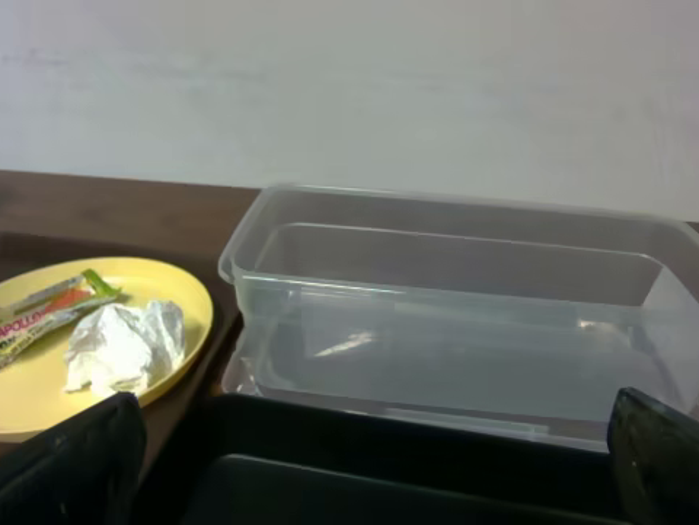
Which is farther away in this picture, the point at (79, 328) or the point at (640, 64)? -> point at (640, 64)
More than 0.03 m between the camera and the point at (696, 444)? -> Yes
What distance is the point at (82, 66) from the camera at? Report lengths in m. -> 0.566
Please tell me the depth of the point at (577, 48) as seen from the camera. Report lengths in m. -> 0.510
